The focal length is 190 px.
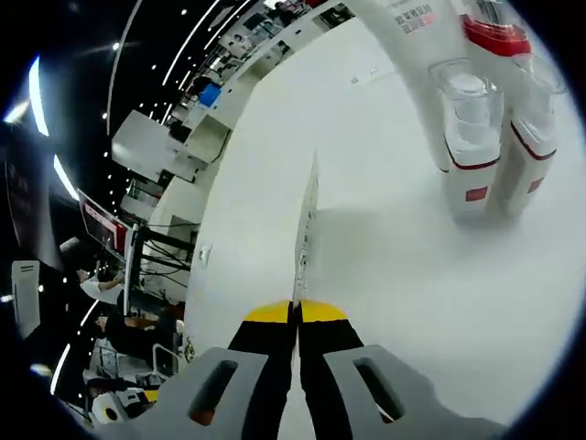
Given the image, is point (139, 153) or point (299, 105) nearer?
point (299, 105)

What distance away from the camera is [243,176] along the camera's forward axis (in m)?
0.425

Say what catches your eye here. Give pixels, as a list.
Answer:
- thin flat sachet (307,234)

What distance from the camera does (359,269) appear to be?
0.565ft

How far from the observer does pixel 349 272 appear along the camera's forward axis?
179mm

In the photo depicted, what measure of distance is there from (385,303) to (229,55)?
6.385 meters

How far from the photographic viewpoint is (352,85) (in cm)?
28.1

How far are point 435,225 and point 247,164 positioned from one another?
0.397m

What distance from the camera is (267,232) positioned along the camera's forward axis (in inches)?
11.33

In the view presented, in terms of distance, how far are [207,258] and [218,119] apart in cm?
279.2

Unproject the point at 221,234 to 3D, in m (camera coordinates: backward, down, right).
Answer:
(-0.398, 0.038, -0.160)

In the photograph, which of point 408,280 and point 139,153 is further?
point 139,153

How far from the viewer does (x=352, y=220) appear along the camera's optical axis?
19.8cm

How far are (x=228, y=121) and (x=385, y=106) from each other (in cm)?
291.1

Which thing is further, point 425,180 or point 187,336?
point 187,336

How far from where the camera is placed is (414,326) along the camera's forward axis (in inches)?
4.59

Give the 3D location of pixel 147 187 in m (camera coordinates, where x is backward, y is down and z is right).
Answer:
(-4.308, -0.828, -4.184)

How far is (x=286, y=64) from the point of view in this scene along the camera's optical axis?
0.624m
